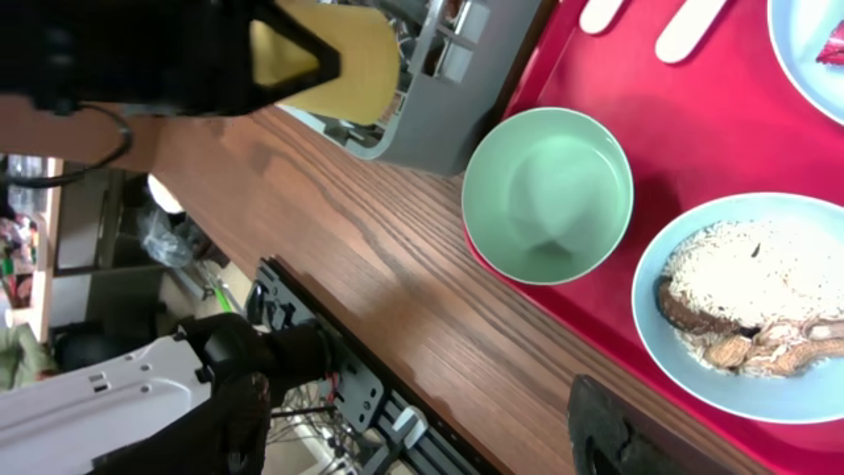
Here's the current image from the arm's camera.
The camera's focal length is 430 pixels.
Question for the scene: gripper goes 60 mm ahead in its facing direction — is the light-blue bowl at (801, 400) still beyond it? yes
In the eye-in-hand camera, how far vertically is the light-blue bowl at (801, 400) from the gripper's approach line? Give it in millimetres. 104 mm down
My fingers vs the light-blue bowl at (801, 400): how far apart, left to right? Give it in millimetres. 206 mm to the right
